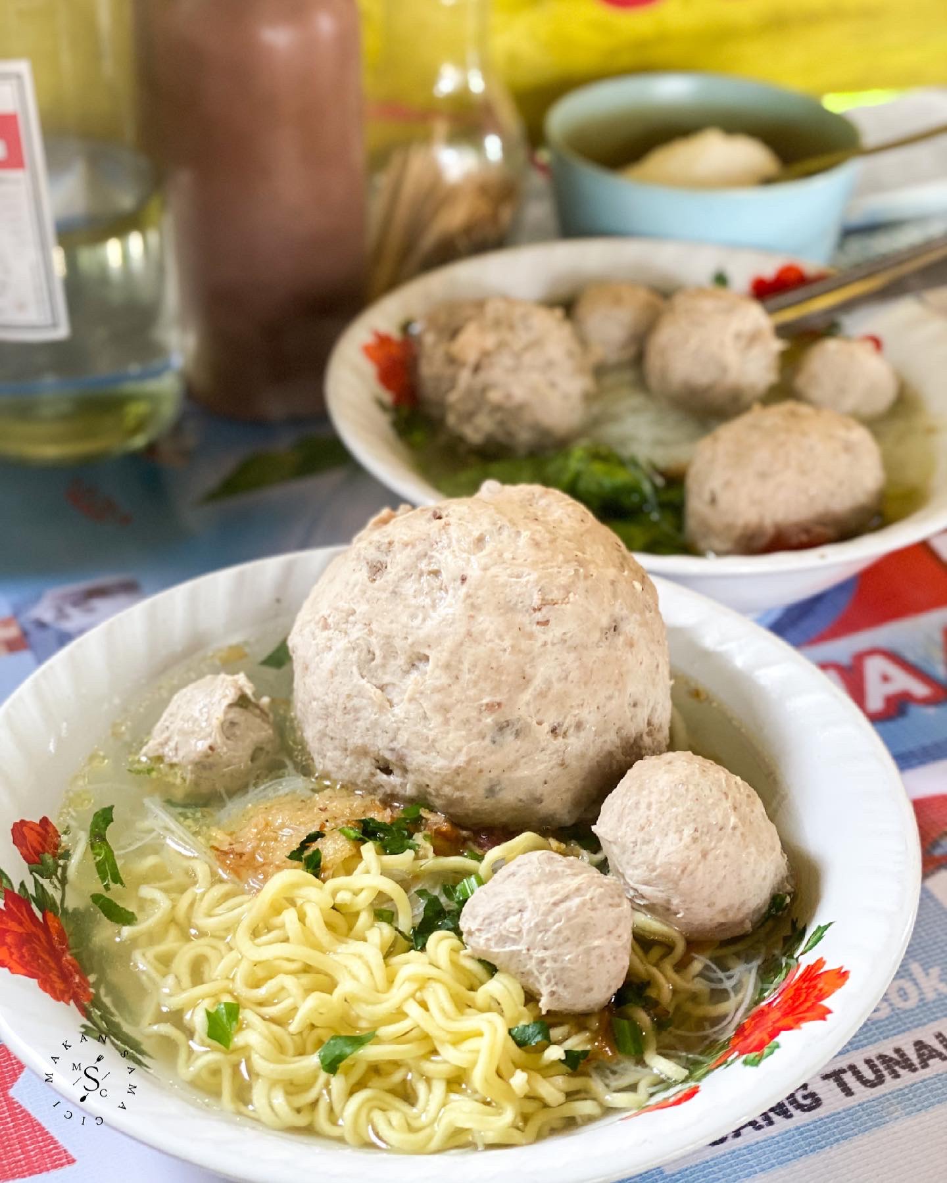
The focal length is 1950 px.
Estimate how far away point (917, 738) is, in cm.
54.0
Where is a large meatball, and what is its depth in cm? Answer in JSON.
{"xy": [485, 659], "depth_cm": 42.7}
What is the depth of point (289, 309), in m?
0.635
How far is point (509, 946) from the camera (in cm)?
41.0
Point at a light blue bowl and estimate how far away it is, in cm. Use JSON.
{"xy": [698, 213], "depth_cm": 66.4}
